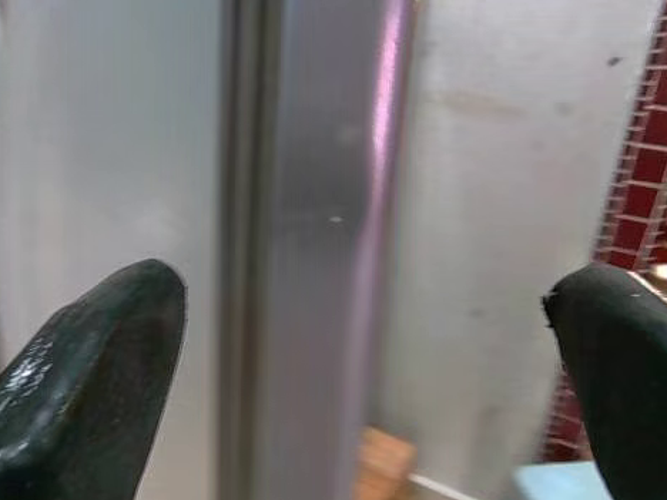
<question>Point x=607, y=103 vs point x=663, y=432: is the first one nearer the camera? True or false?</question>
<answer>False</answer>
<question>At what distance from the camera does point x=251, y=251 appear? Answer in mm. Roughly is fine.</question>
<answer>143 millimeters</answer>
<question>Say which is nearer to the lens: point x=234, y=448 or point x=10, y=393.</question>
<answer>Point x=10, y=393</answer>
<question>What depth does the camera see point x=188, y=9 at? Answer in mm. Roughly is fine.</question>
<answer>134 millimeters</answer>
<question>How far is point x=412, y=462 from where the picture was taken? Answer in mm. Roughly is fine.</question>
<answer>1121 millimeters</answer>
